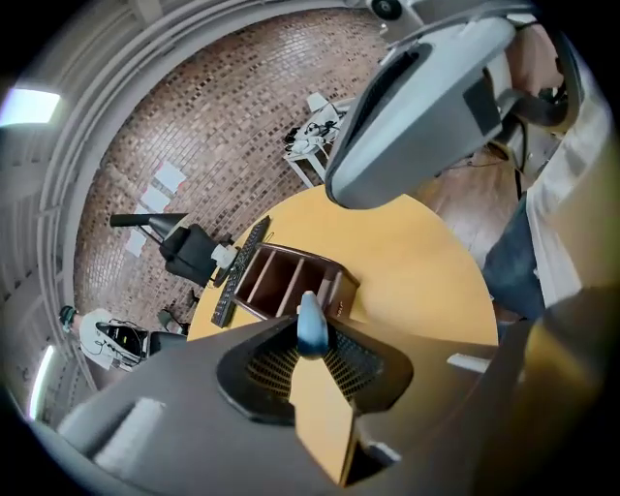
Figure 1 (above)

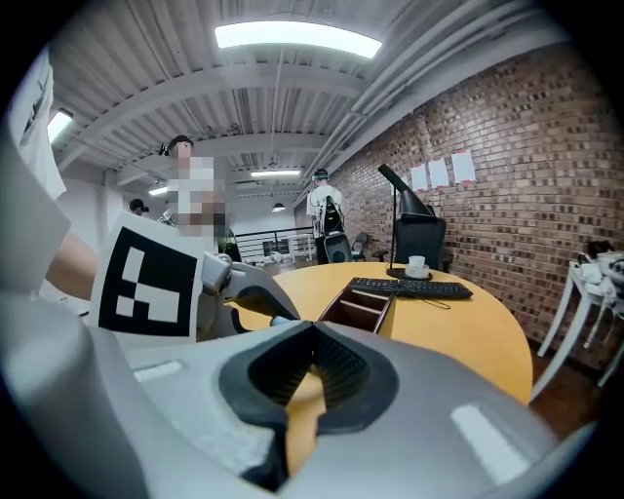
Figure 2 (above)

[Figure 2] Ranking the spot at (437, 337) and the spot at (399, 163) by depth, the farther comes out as the spot at (399, 163).
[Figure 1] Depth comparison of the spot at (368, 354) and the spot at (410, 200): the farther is the spot at (410, 200).
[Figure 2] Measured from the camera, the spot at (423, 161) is 132.7 centimeters away.
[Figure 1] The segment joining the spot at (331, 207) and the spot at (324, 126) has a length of 112.1 centimeters.
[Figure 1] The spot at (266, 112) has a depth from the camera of 121.1 centimeters.
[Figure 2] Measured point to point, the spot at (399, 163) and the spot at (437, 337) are 213.7 centimeters apart.
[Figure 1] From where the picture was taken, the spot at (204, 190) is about 129.2 centimeters away.
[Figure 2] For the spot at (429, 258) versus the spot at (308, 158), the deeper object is the spot at (308, 158).
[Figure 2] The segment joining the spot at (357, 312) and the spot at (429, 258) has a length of 134.5 centimeters.
